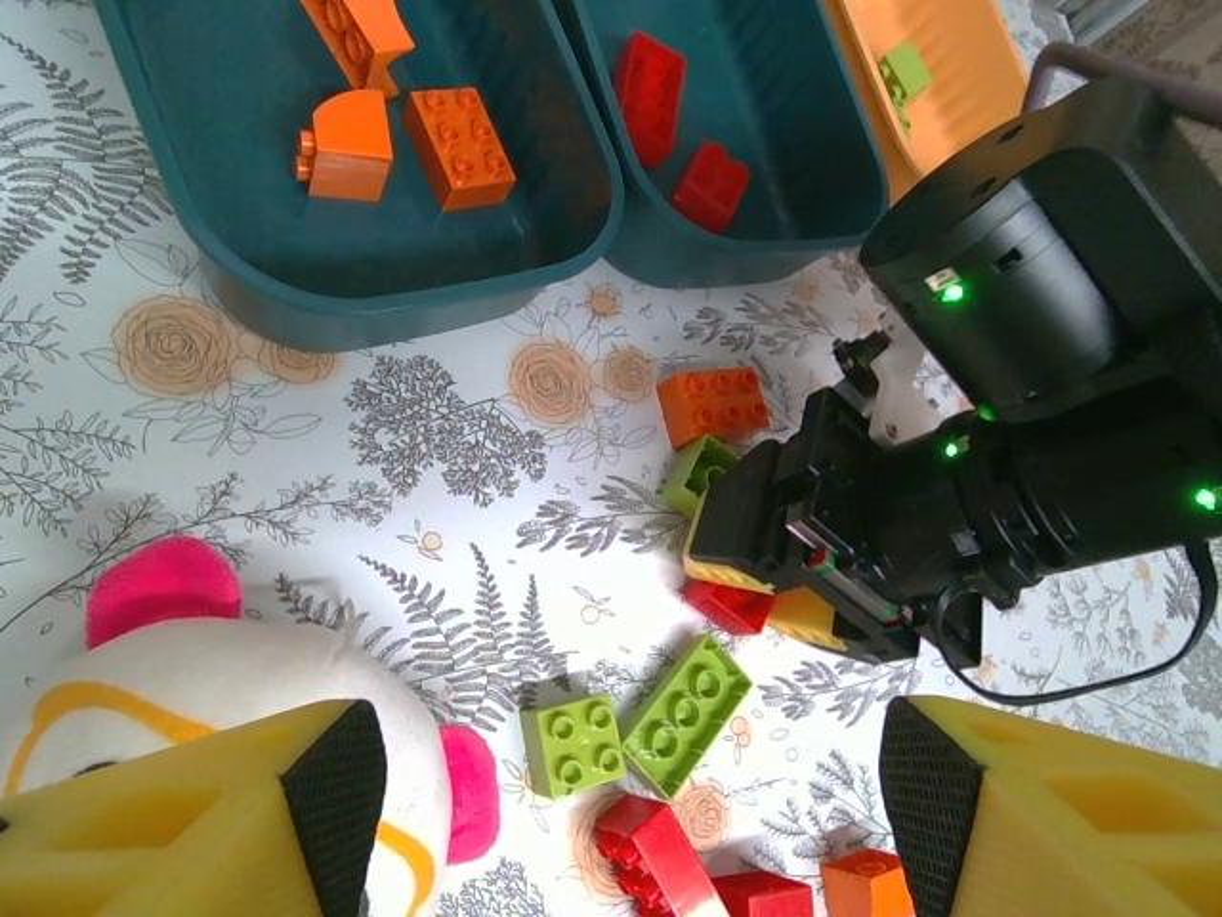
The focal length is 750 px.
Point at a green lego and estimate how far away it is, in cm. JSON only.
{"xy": [690, 707], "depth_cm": 31.7}
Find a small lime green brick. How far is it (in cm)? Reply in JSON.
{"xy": [707, 457], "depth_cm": 35.2}
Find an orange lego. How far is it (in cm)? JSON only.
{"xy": [447, 123], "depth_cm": 31.9}
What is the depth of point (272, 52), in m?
0.314
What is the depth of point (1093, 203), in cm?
16.2
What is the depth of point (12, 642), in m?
0.225
